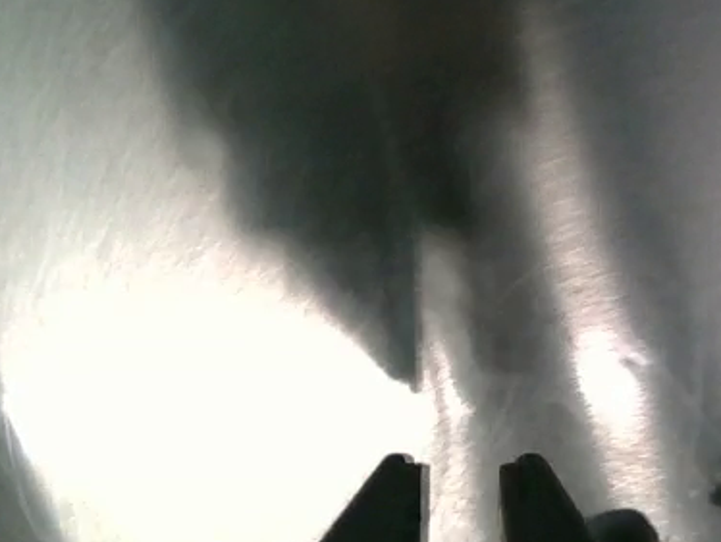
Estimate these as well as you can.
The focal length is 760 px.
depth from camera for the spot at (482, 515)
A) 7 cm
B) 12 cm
B) 12 cm
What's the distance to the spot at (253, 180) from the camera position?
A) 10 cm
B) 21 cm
A) 10 cm
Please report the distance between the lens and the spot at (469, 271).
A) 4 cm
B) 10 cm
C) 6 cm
B) 10 cm
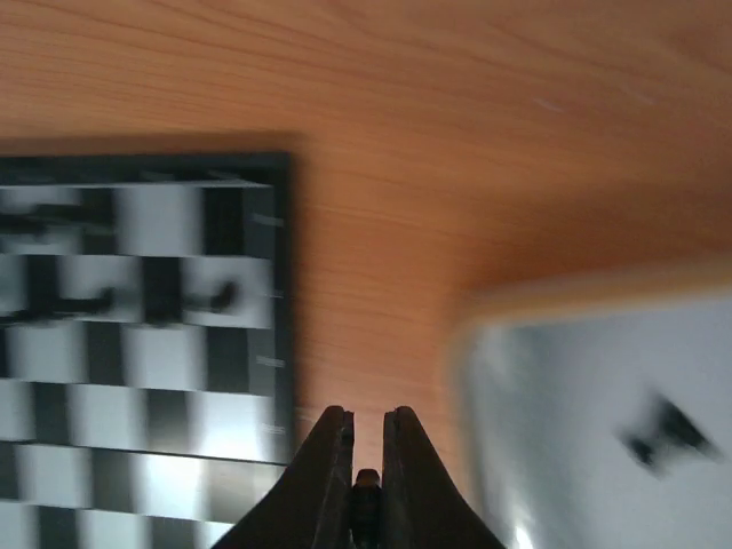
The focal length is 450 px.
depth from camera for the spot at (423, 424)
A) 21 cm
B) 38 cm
A) 21 cm
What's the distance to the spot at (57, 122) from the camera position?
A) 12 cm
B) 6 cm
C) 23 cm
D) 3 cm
C) 23 cm
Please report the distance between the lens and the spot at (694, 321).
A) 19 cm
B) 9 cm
A) 19 cm
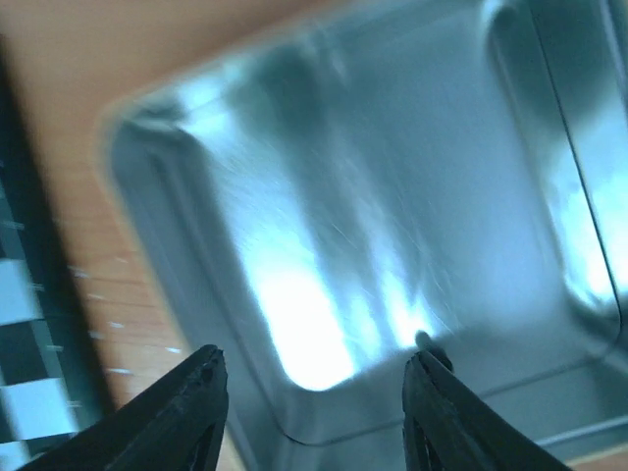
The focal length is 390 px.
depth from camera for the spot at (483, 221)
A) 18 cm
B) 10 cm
A) 18 cm
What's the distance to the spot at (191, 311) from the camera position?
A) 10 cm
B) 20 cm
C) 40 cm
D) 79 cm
B) 20 cm
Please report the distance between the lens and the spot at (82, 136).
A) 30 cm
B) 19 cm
B) 19 cm
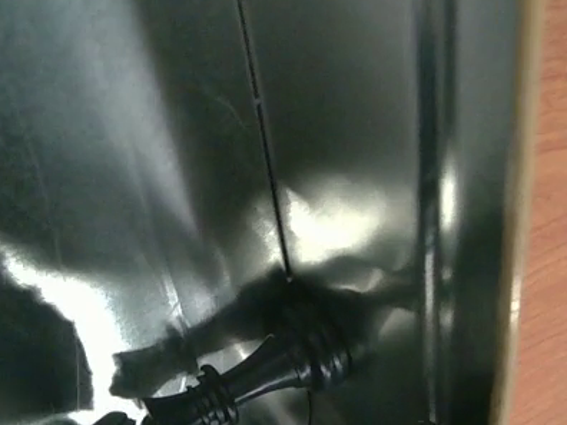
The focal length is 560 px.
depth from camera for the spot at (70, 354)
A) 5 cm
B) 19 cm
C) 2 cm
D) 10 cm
D) 10 cm
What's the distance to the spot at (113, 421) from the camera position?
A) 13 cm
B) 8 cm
B) 8 cm
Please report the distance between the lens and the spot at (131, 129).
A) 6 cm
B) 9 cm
B) 9 cm
